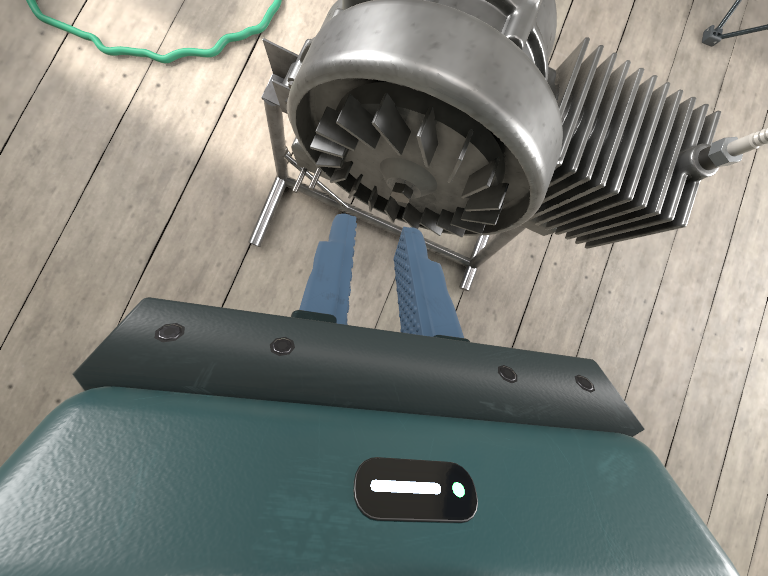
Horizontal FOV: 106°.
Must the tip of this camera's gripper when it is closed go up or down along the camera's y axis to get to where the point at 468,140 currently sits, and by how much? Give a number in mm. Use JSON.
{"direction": "up", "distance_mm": 74}

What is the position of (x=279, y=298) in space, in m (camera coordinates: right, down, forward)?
(-0.254, 0.025, 0.705)

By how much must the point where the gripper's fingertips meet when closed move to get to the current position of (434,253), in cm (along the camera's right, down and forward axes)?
(13.7, -6.5, 61.1)

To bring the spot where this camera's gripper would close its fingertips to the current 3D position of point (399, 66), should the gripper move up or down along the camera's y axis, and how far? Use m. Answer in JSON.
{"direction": "up", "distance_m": 0.100}

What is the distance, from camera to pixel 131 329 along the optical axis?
2.12 inches

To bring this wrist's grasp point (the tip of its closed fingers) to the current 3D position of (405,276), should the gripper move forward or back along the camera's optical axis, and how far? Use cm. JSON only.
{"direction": "back", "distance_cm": 2.8}

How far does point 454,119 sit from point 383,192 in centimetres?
15.3

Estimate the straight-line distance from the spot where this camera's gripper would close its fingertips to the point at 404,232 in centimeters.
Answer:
1.7

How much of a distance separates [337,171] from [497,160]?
6.86 inches

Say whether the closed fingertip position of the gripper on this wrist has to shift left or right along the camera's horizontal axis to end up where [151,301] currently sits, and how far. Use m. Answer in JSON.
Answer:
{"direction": "left", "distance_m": 0.044}

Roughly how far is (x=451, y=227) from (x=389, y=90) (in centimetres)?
15.8

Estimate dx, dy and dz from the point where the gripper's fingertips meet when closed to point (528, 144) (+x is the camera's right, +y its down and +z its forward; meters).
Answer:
(0.096, -0.066, 0.035)

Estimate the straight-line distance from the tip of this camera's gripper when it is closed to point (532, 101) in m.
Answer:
0.136

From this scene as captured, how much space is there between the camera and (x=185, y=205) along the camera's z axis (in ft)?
2.255

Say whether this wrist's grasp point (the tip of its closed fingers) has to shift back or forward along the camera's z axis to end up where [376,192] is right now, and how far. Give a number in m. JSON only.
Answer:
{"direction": "forward", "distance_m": 0.200}

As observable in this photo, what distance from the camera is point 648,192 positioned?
0.255 m

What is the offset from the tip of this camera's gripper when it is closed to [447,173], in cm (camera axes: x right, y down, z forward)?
(5.9, -7.4, 10.2)

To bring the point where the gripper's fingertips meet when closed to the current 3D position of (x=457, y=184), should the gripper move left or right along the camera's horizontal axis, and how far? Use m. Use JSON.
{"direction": "right", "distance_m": 0.071}

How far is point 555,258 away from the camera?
807 mm

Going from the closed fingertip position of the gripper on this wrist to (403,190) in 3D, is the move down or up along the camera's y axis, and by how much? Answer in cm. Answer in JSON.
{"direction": "up", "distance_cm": 6.5}
